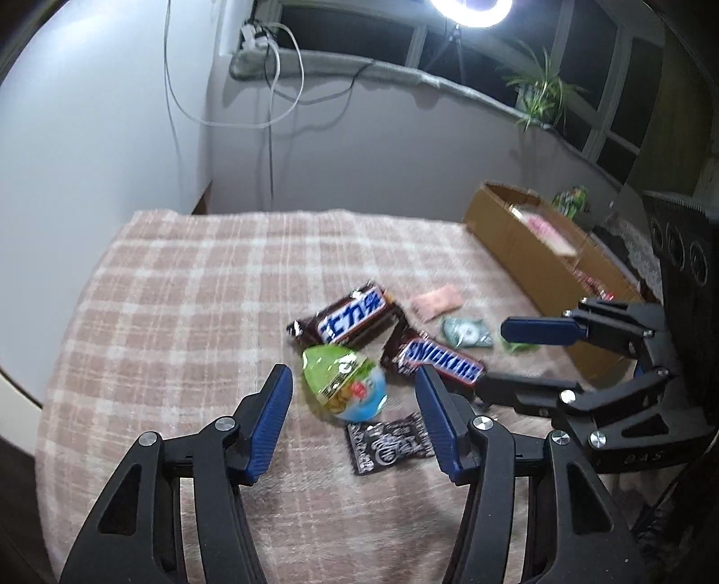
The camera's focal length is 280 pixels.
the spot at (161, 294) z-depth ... 168 mm
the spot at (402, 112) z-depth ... 529 mm
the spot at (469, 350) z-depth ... 190 mm
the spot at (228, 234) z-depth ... 227 mm
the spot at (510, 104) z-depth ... 558 mm
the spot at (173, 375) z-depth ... 133 mm
